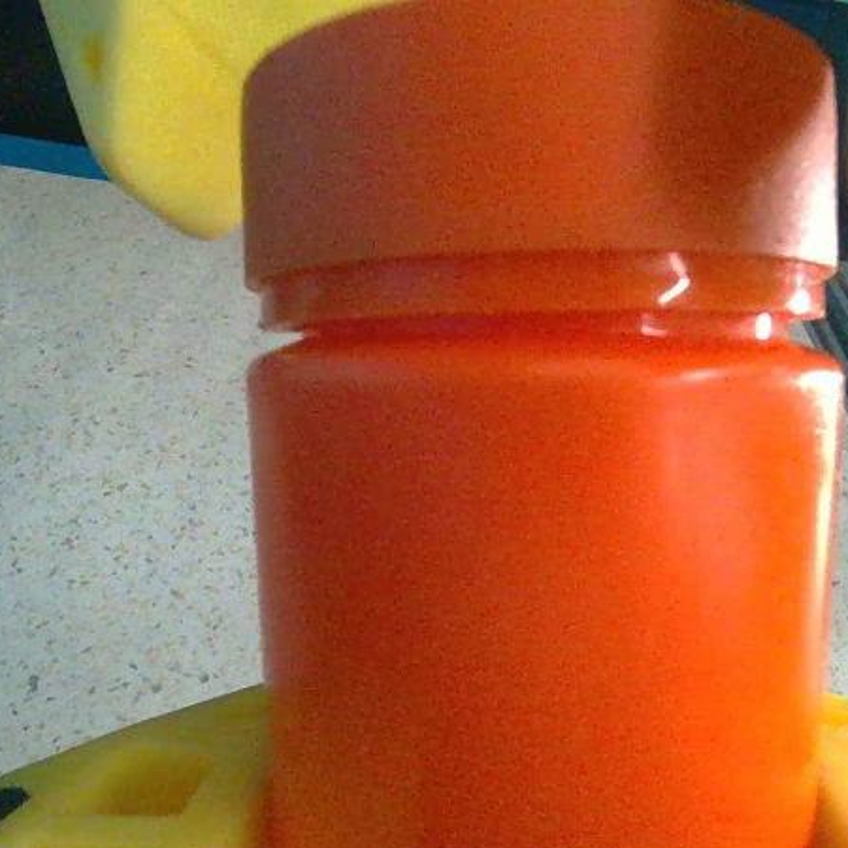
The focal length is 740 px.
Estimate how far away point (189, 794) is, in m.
0.07
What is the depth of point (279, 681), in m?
0.06
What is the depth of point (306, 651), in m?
0.06
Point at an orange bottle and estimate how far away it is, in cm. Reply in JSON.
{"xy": [539, 225], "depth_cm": 4.9}
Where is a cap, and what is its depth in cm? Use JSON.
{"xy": [419, 127], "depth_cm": 4.9}
